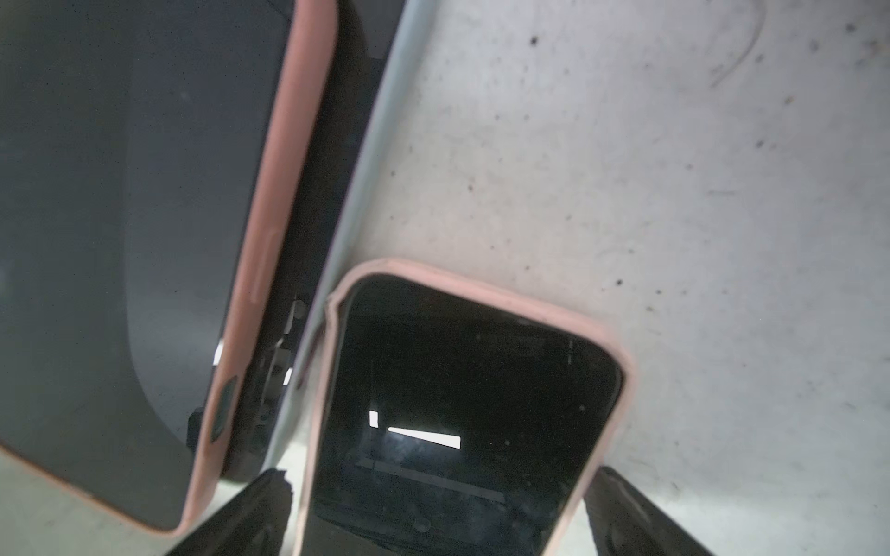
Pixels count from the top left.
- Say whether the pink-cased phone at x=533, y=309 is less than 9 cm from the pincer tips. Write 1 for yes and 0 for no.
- 1
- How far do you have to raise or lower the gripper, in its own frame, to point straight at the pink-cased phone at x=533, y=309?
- up: 4.9 cm
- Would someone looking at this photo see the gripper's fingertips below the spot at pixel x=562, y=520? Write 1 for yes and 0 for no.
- 0
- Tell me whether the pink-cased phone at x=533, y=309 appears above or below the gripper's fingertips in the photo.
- above
